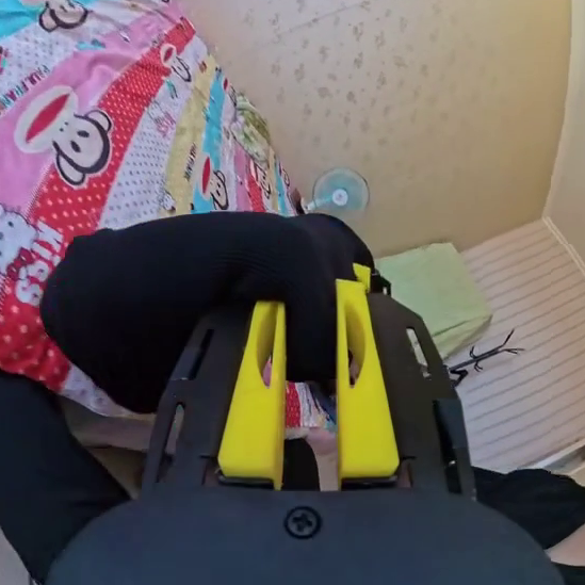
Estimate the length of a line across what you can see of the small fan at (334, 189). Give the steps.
Real size: about 33.3 cm
Opposite edges: (313, 189), (368, 189)
Size in pixels = 368 - 313 = 55 px
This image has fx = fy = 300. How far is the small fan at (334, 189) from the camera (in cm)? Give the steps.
Distance from the camera = focal length * real size / size in pixels = 300 * 33.3 / 55 = 181.6 cm
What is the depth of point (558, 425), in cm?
186.4
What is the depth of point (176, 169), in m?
0.620
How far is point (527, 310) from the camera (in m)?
2.355
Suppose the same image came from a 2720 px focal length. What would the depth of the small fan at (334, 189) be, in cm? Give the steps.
Distance from the camera = focal length * real size / size in pixels = 2720 * 33.3 / 55 = 1646.8 cm
